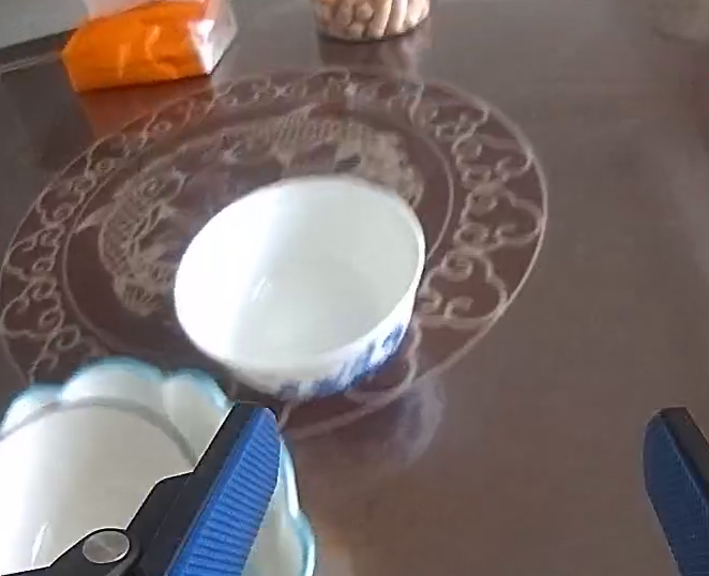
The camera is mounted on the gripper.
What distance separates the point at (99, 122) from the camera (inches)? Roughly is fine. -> About 21 inches.
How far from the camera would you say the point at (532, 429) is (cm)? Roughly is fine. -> About 28 centimetres.
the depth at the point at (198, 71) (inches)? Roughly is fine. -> About 21 inches.
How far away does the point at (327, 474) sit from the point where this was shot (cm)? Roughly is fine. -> About 28 centimetres.
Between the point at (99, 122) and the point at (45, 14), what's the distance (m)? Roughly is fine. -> About 2.24 metres.
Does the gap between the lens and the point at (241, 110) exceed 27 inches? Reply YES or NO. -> NO.
